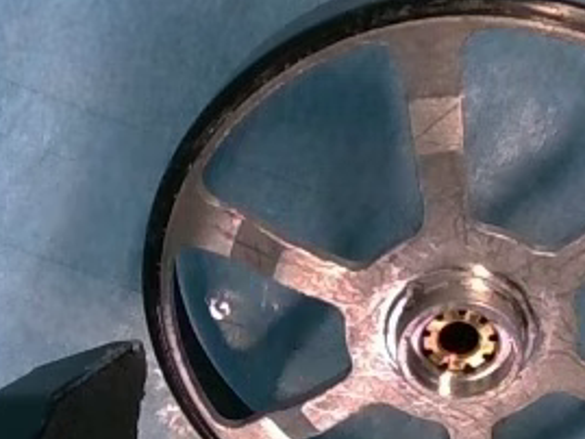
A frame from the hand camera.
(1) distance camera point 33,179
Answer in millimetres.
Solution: 128
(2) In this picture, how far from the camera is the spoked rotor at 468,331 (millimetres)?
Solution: 113
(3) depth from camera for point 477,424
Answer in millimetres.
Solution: 117
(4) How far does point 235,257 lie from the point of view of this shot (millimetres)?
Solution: 116
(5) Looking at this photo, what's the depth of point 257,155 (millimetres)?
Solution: 126
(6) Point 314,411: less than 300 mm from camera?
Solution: Yes.
